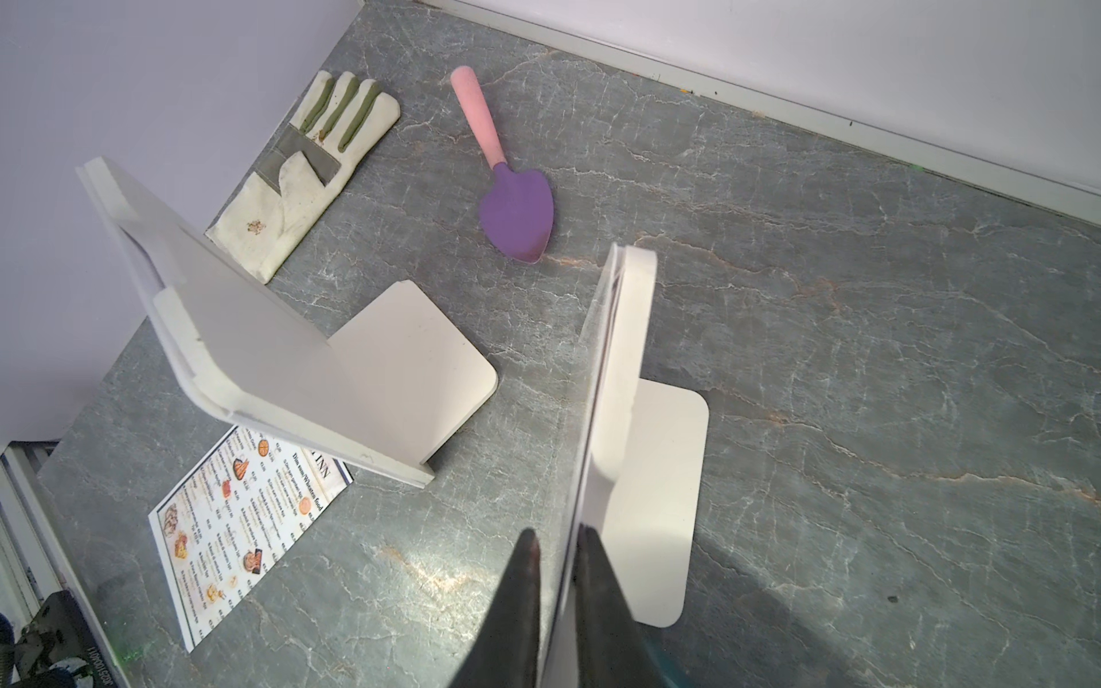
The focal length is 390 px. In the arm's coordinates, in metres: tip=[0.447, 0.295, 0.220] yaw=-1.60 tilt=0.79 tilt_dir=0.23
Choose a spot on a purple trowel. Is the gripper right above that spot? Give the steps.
Purple trowel: pixel (518, 204)
Going straight down, the gripper lands at: (623, 492)
Gap right in the picture: about -0.087 m
Gap up in the picture: about 0.233 m
Picture right, in the arm's axes = (cos(yaw), sin(yaw)) = (cos(-1.60), sin(-1.60)) = (-0.029, -1.000)
Picture up, in the arm's axes = (-sin(yaw), cos(yaw)) = (1.000, -0.029)
Move = gap right * picture right + gap up * picture up = -0.087 * (-0.029, -1.000) + 0.233 * (1.000, -0.029) = (0.236, 0.080) m
Target = tip + move = (0.447, 0.295) + (0.236, 0.080) = (0.683, 0.375) m
Distance to move = sqrt(0.236^2 + 0.080^2) = 0.249 m
Lined up (within 0.02 m)? 0.249 >= 0.02, so no
